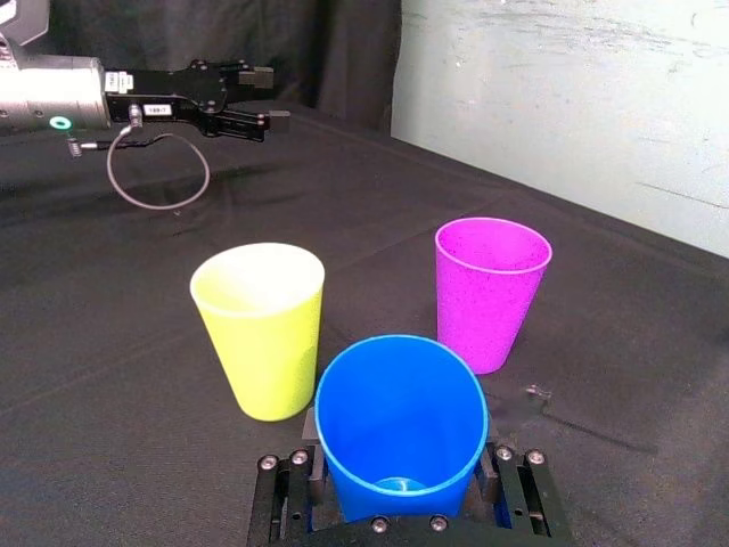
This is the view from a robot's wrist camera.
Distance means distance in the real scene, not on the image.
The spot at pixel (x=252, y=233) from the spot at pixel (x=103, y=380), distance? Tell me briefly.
Roughly 196 mm.
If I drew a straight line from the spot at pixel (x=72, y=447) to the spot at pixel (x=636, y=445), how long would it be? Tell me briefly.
About 297 mm apart.
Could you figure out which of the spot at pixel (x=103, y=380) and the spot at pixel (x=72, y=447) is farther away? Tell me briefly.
Farther: the spot at pixel (x=103, y=380)
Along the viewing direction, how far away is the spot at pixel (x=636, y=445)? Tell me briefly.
Approximately 237 mm.
